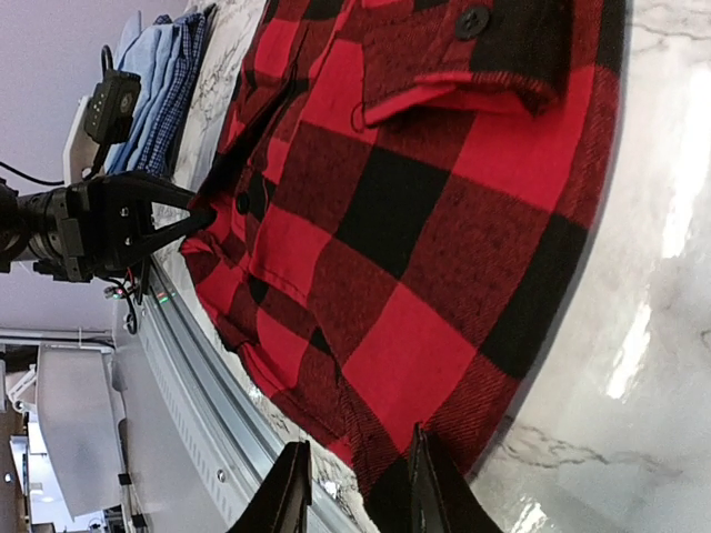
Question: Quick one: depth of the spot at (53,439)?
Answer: Approximately 490 mm.

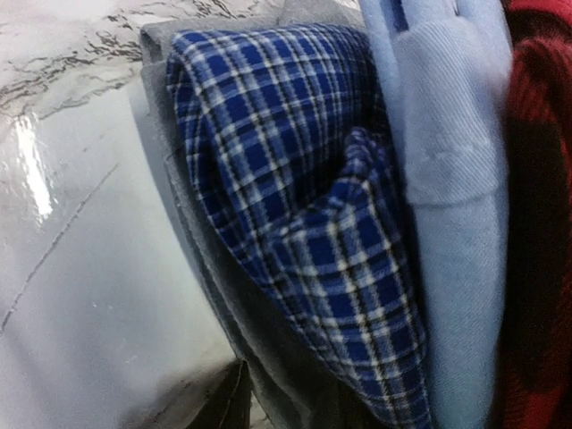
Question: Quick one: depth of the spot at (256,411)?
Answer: Approximately 98 mm.

